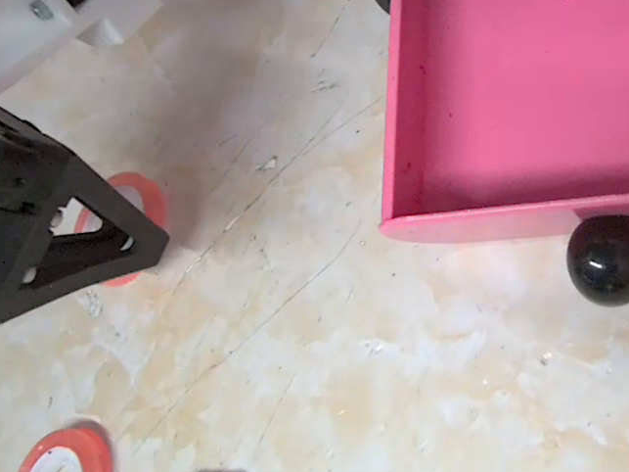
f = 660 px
Measured from the camera, the surface at 587,97 is 9.6 inches away.
The distance from the surface at 557,277 to the surface at 455,241 is 1.8 inches.
By my estimate, the surface at 480,151 is 10.6 inches from the camera.
Between the surface at 557,277 and the surface at 104,135, the object deeper in the scene is the surface at 104,135.
